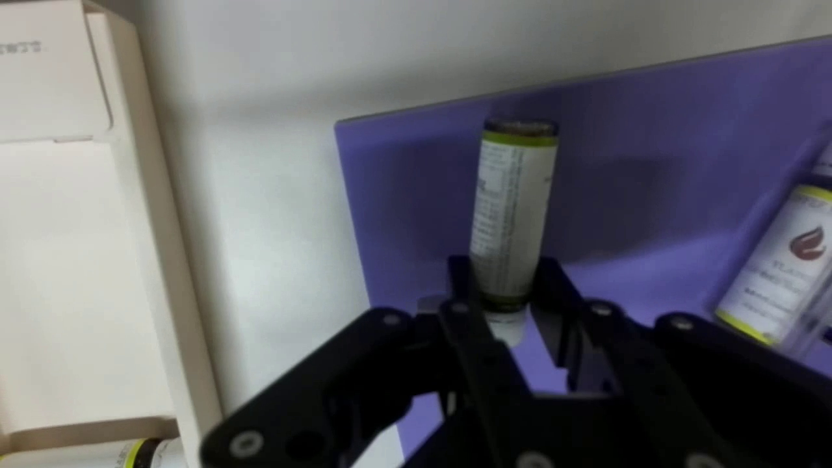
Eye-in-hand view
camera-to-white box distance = 7 inches
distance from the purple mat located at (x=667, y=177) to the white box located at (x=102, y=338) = 9 inches
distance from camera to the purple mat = 7 inches
